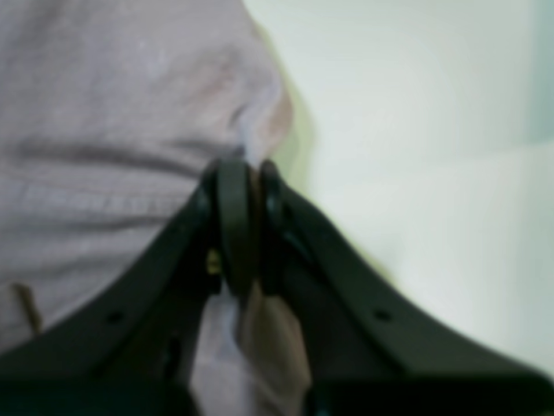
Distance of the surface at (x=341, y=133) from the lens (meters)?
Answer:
0.115
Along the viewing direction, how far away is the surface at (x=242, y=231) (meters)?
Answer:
0.093
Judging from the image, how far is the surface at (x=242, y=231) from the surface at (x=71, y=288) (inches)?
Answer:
3.2
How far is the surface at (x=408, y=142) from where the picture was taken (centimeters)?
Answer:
11.5
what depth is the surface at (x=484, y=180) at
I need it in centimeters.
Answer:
11.6
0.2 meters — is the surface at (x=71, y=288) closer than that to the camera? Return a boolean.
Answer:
true
